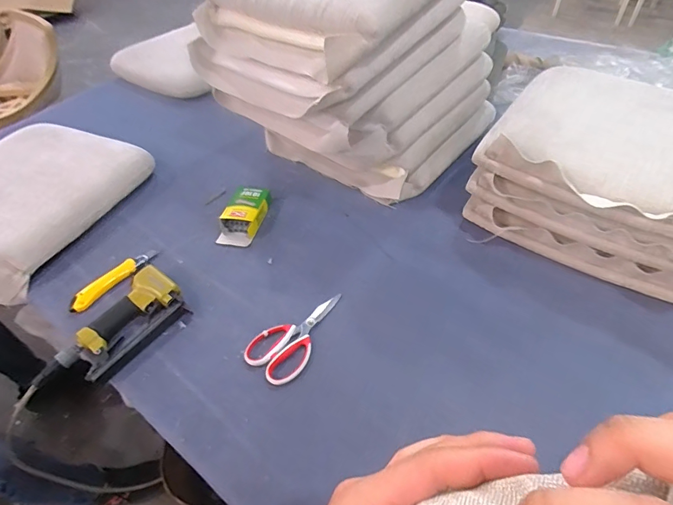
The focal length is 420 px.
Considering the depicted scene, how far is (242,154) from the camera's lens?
3.734ft

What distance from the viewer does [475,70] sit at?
3.168 feet

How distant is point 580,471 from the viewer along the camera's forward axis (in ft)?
0.483

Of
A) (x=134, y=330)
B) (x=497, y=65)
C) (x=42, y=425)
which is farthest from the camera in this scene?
(x=497, y=65)

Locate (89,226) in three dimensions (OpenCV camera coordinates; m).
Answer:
(-0.550, -0.057, 0.927)

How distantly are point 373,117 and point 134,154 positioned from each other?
588 millimetres

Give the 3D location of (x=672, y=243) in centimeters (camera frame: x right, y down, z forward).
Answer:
(51.6, -1.4, 63.9)

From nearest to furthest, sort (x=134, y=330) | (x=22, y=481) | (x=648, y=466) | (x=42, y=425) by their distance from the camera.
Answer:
(x=648, y=466) < (x=134, y=330) < (x=22, y=481) < (x=42, y=425)

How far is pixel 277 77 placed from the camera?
82.3 centimetres

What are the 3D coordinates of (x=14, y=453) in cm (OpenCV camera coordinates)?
(-70.0, 43.7, 90.4)

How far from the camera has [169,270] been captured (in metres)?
0.833

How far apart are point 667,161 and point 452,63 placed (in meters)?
0.443

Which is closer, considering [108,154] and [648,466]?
[648,466]

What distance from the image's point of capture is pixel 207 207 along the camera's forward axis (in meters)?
0.981

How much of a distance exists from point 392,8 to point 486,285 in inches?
19.37

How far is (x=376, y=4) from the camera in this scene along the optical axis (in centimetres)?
64.7

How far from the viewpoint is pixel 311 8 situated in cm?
71.9

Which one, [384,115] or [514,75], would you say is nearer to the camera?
[384,115]

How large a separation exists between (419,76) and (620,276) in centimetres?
53.1

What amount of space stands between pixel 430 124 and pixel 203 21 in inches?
20.95

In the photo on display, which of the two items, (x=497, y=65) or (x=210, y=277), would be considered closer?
(x=210, y=277)

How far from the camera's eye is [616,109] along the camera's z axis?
0.792 m

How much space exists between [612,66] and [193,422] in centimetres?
179.3
